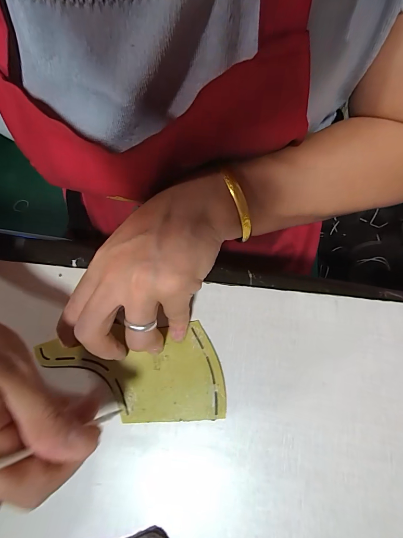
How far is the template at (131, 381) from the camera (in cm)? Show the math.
Edge pixels: (42, 367), (213, 345)
True size ≈ 13.5 cm
Size in pixels = sqrt((213 - 42)^2 + (367 - 345)^2) = 172 px
Focal length ≈ 290 px
Distance = focal length * true size / size in pixels = 290 * 13.5 / 172 = 22.8 cm
